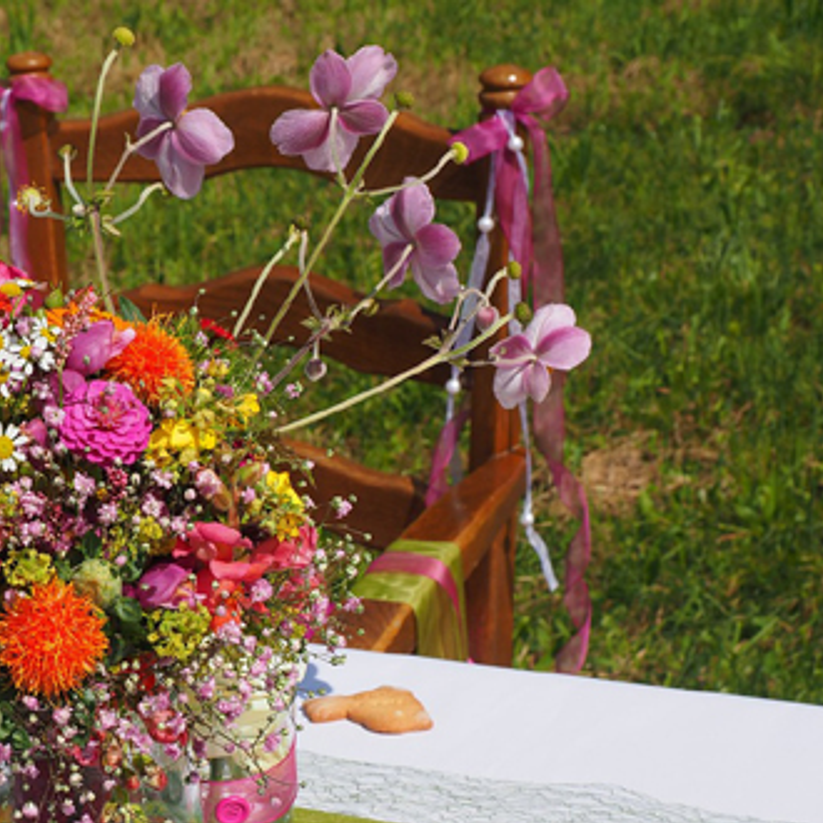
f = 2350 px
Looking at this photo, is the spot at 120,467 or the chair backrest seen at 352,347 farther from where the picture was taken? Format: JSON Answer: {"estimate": "chair backrest seen at 352,347"}
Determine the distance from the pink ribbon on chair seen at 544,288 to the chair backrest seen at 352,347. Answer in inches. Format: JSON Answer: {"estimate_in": 6.1}
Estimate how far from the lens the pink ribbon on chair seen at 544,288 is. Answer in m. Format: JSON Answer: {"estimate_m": 1.732}
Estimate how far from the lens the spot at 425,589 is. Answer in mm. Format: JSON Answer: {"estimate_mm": 1522}
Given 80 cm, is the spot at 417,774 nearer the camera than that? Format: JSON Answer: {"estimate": false}
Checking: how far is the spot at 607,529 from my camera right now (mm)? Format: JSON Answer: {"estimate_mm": 2506}
